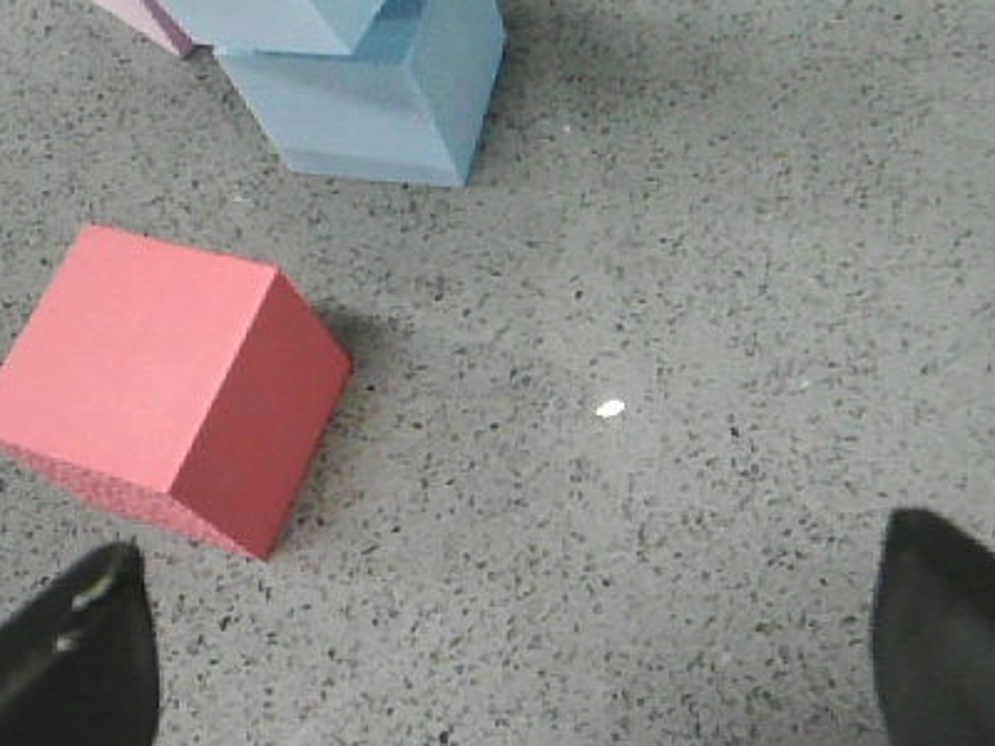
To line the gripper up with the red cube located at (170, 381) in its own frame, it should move 9 cm left and 6 cm down.
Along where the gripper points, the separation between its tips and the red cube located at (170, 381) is 17 cm.
